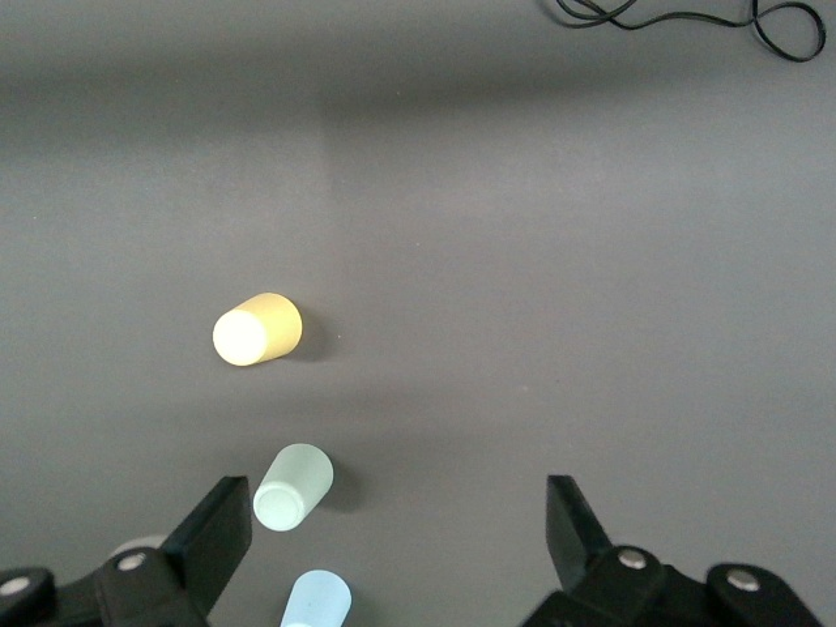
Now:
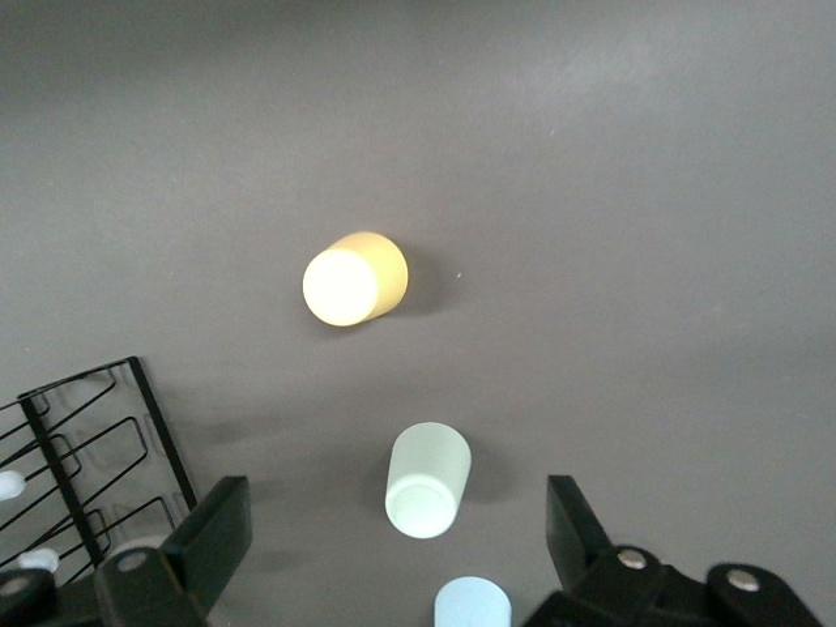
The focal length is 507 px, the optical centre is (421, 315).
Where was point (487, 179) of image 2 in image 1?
[368, 270]
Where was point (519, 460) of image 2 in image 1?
[370, 482]
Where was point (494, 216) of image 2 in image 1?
[370, 297]
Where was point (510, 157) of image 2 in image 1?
[386, 256]
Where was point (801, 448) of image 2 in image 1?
hidden
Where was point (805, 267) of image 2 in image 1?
[587, 367]
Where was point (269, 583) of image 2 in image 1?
hidden
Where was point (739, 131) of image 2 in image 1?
[549, 264]
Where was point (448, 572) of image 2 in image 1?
[306, 565]
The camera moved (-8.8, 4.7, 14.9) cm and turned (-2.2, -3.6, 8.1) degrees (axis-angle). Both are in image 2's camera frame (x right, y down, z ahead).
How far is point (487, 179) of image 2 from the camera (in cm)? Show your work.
Match in image 1: (368, 270)
Lens distortion: small
Without the rotation = (368, 270) rotated by (2.2, 3.6, -8.1) degrees = (393, 256)
Parallax in x = 393 - 487 = -94 px
Pixels from centre = 393 - 421 = -28 px
Depth = (focal length * move right - pixels from centre * move ahead) / parallax = (507 * (-8.8) - (-28) * 14.9) / (-94) = (-4461.6 - (-417.2)) / (-94) = -4044.4 / (-94) = 43.0 cm
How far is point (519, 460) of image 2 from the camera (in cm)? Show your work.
Match in image 1: (370, 482)
Lens distortion: small
Without the rotation = (370, 482) rotated by (2.2, 3.6, -8.1) degrees = (425, 463)
Parallax in x = 425 - 519 = -94 px
Pixels from centre = 425 - 421 = 4 px
Depth = (focal length * move right - pixels from centre * move ahead) / parallax = (507 * (-8.8) - 4 * 14.9) / (-94) = (-4461.6 - 59.6) / (-94) = -4521.2 / (-94) = 48.1 cm
